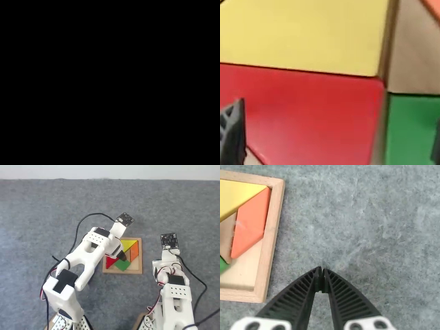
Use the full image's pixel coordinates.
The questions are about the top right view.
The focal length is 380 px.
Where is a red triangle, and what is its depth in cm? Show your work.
Location: (304, 140)
Opposite edges: (261, 161), (354, 77)
Size in pixels = sqrt((354 - 261)^2 + (161 - 77)^2) = 125 px
Actual size ≈ 4.1 cm
Depth = focal length * actual size / size in pixels = 380 * 4.1 / 125 = 12.5 cm
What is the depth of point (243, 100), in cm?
11.7
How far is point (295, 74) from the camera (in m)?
0.115
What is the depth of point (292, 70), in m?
0.115
